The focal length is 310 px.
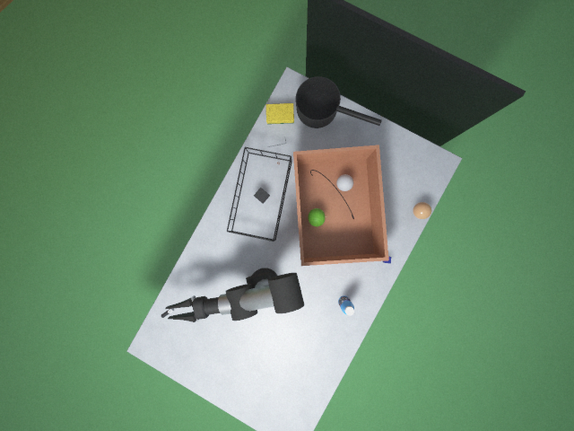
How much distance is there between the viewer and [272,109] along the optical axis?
4.098 ft

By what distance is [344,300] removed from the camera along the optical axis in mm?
1155

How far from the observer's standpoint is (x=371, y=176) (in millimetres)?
1177

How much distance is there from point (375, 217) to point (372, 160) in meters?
0.212

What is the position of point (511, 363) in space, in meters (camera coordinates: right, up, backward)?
(1.309, -0.860, -1.818)

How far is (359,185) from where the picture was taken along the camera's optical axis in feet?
4.091

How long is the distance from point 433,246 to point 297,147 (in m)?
1.129

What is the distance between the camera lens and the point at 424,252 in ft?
6.137

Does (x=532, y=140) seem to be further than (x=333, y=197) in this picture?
Yes

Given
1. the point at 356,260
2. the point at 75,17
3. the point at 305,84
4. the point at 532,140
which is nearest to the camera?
the point at 356,260

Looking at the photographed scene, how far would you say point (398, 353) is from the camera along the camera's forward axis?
1849 mm

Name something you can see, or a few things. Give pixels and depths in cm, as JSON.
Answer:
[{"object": "ball", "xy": [421, 210], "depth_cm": 117.1}, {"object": "pot", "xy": [323, 103], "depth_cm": 126.9}, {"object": "sponge", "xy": [280, 113], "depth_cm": 124.7}]

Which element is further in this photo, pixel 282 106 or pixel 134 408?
pixel 134 408

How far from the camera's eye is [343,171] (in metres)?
1.253

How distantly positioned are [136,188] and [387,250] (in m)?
1.604

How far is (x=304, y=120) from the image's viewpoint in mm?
1228

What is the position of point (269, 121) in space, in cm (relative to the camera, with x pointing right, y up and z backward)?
(-7.0, 37.5, -124.9)

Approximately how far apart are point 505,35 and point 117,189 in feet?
8.482
